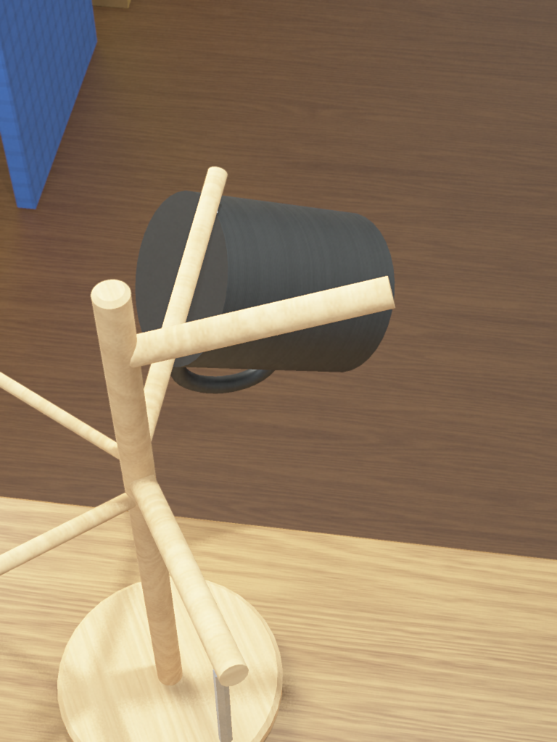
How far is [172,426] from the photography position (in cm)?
175.7

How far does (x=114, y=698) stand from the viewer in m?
0.681

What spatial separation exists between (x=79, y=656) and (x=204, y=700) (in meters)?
0.078

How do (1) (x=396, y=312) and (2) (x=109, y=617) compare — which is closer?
(2) (x=109, y=617)

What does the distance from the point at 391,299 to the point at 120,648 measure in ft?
1.124

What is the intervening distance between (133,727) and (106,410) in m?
1.126

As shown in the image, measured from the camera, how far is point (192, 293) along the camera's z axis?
55.0 centimetres

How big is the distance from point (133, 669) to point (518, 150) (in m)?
1.629

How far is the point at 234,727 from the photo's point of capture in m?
0.671

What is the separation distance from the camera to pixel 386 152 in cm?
213.0

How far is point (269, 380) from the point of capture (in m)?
1.810

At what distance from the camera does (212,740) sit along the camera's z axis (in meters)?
0.666

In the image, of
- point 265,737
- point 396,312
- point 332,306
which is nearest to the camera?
point 332,306

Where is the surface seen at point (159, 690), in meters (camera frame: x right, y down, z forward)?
(-0.067, 0.181, 0.684)

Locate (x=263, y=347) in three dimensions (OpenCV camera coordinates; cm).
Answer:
(-0.7, -1.2, 60.8)

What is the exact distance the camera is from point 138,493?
20.33 inches

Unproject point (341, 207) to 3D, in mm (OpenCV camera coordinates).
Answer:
(107, -276, 2043)

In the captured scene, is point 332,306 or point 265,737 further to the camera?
point 265,737

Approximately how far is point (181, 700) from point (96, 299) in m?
0.324

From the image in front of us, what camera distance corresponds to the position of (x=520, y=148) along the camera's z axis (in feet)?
7.016

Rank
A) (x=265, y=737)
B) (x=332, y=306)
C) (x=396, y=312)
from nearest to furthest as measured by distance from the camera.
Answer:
1. (x=332, y=306)
2. (x=265, y=737)
3. (x=396, y=312)

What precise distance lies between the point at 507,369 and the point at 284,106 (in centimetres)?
69.9
